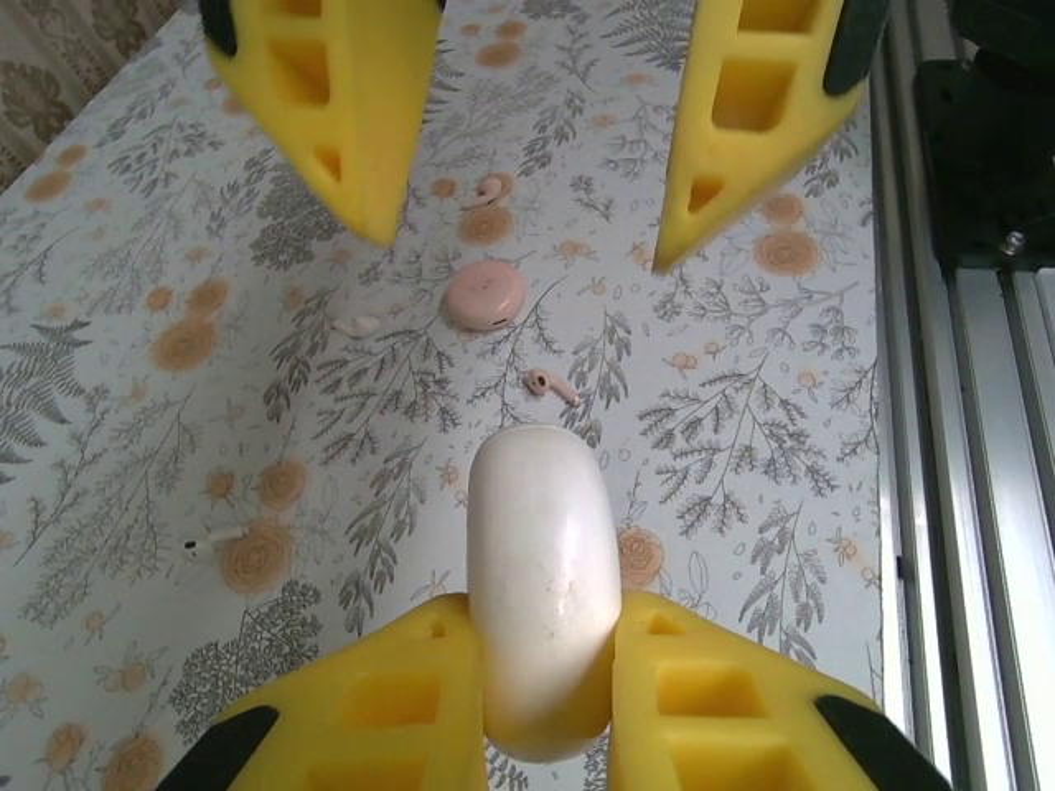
gripper opening for the small round pinkish disc	5.1 cm
the charging case width (real)	2.0 cm
longest side of the charging case	4.4 cm
the aluminium rail/the charging case closer to camera	The charging case
spatial distance the charging case near (544,585) to the aluminium rail near (973,429)	33.9 cm
